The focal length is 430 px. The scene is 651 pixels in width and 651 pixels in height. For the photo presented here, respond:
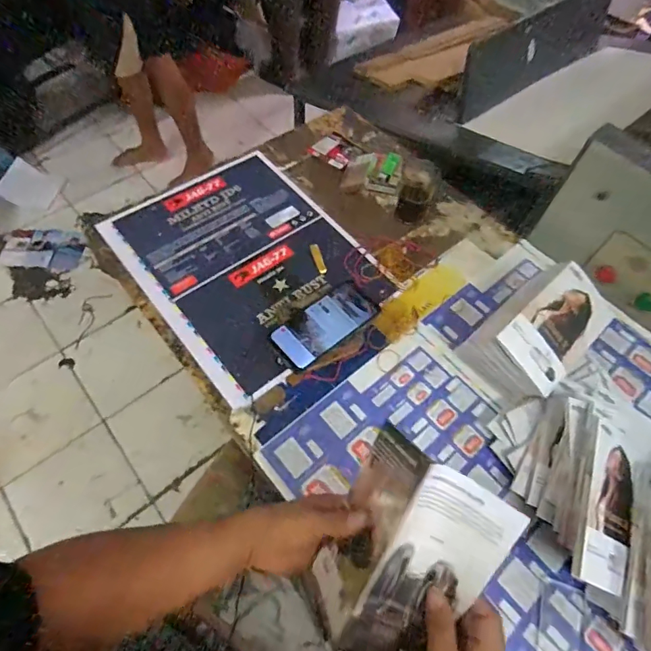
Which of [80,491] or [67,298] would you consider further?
[67,298]

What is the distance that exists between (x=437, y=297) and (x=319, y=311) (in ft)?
0.700

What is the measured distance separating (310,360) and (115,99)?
1.839m

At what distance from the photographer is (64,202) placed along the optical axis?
1.733 metres

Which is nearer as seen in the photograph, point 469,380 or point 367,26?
point 469,380

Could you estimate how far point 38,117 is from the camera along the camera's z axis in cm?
173.0

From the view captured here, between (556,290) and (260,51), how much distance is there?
6.851 feet

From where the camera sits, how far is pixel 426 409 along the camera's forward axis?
60.9 cm

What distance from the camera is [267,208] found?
787 mm

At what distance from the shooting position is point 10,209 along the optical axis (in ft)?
5.529

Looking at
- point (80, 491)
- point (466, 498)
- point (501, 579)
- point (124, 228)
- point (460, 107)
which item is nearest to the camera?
point (466, 498)

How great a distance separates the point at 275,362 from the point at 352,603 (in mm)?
336

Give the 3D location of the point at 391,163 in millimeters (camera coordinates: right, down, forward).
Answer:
(126, -313, 831)

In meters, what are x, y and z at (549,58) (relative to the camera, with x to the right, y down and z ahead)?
(0.614, -0.732, 1.184)

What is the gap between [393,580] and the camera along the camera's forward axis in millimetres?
366

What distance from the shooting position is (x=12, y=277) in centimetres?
155.7

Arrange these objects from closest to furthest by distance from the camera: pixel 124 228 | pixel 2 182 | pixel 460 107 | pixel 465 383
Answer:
pixel 465 383 → pixel 124 228 → pixel 460 107 → pixel 2 182

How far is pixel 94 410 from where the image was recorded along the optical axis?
132.9 centimetres

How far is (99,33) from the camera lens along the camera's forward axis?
5.625 ft

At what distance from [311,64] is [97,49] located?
998 mm

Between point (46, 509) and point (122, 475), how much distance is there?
0.663 feet

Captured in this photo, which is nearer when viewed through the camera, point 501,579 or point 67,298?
point 501,579

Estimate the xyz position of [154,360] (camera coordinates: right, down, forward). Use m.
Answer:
(-0.547, 0.113, 1.380)
